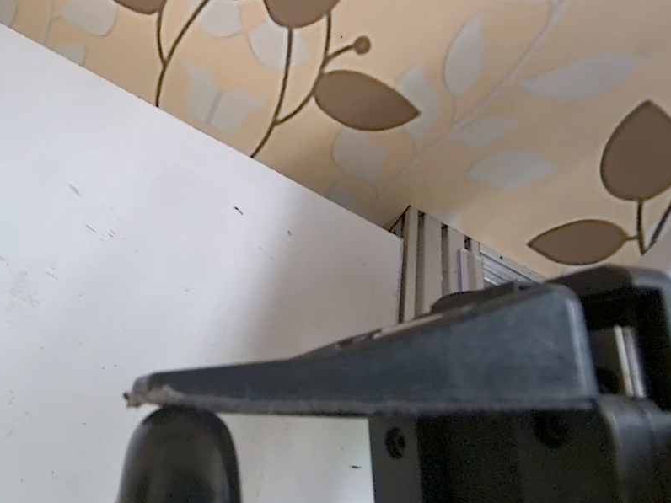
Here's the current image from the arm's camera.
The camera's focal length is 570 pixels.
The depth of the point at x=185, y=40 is 61.8 centimetres.
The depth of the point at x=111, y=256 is 42.7 centimetres.
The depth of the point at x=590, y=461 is 11.5 centimetres.
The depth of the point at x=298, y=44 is 61.3 centimetres.
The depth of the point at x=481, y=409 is 10.7 centimetres.
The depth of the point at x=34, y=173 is 43.8 centimetres.
